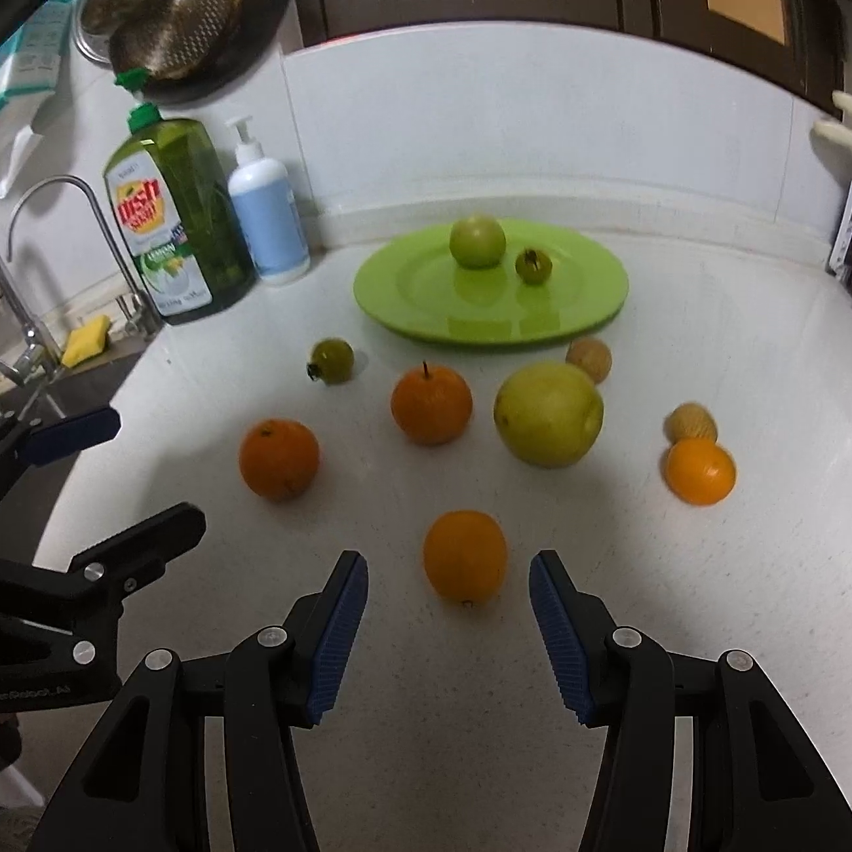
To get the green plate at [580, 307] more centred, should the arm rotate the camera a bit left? No.
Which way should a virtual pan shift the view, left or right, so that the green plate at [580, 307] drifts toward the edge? Left.
